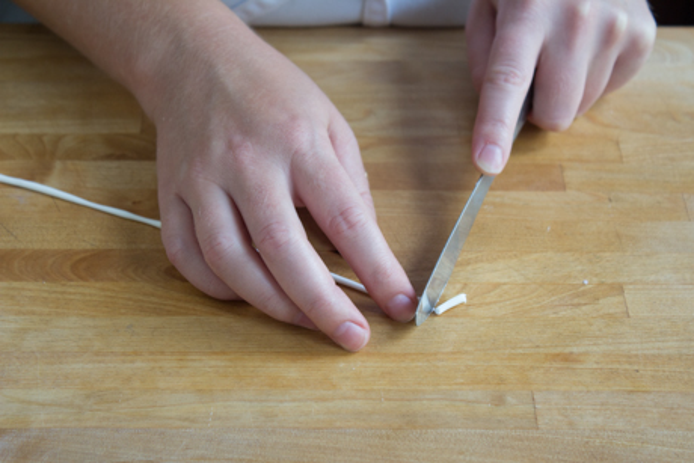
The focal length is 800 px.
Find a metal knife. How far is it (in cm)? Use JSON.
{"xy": [460, 236], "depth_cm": 33.2}
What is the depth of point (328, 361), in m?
0.311
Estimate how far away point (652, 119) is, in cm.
38.4
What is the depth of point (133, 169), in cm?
36.2
